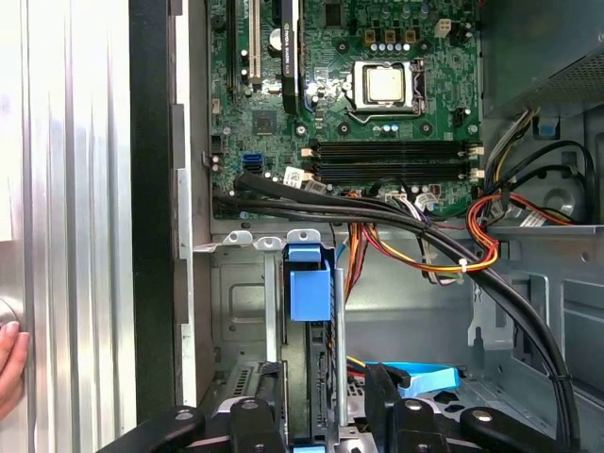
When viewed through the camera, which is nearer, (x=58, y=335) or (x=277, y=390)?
(x=277, y=390)

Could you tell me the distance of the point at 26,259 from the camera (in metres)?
0.34

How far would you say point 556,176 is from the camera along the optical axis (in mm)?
351

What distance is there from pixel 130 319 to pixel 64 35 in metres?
0.27

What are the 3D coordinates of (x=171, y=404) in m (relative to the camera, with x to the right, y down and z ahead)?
(-0.062, 0.082, 0.175)

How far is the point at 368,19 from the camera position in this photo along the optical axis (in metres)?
0.34

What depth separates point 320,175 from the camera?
326mm

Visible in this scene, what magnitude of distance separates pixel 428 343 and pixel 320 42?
29.7 cm

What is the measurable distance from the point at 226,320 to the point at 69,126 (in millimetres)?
233

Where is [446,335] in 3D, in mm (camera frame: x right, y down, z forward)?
(138, 99, 354)

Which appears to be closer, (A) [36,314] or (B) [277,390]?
(B) [277,390]

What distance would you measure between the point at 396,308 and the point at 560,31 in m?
0.25

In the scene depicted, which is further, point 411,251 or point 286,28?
point 411,251

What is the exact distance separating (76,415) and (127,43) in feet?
1.10

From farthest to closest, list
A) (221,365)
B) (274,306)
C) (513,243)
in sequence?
1. (221,365)
2. (513,243)
3. (274,306)

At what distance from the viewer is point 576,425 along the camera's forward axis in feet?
0.69

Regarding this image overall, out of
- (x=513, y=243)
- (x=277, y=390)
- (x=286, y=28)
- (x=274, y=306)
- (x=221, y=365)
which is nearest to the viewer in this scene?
(x=277, y=390)

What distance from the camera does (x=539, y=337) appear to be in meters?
0.23

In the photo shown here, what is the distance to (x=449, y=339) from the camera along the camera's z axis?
1.163 feet

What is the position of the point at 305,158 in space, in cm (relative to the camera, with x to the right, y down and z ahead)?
(0.2, -6.5, 33.2)

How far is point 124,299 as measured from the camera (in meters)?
0.34

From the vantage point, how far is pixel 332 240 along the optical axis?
297mm

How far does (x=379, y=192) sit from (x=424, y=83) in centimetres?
11.0
